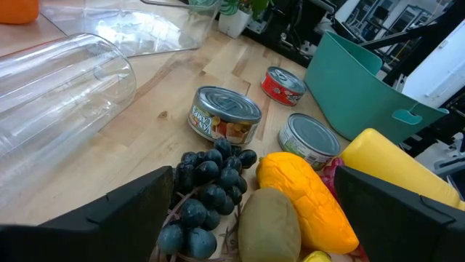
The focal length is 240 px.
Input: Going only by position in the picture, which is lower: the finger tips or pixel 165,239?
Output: In the picture, pixel 165,239 appears lower than the finger tips.
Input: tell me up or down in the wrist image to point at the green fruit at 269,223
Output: I'd say down.
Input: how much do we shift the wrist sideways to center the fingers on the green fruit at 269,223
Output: My estimate is 1.6 cm to the right.
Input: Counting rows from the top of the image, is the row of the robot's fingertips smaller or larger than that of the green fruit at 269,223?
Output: The row number is smaller for the robot's fingertips.
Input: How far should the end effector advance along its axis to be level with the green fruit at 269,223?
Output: Approximately 4.6 cm.
